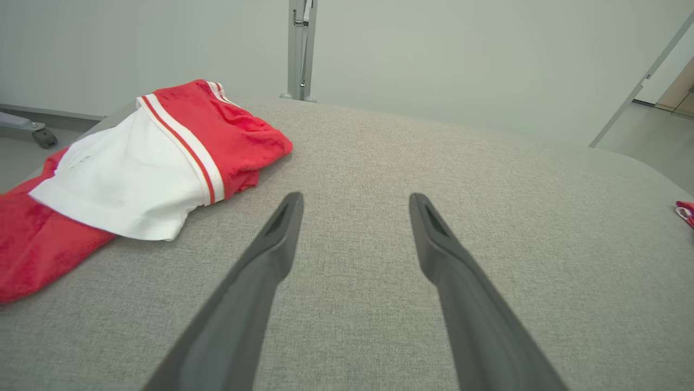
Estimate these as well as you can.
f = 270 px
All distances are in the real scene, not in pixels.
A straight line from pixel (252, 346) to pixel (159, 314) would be 15.9 cm long.
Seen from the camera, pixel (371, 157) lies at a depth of 32.5 cm.
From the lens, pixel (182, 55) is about 65.2 cm away.
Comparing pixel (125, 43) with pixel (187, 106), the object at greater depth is pixel (125, 43).
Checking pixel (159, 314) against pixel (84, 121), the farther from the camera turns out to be pixel (84, 121).
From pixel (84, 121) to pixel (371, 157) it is 96.9 cm.
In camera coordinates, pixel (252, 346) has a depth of 6.4 cm.
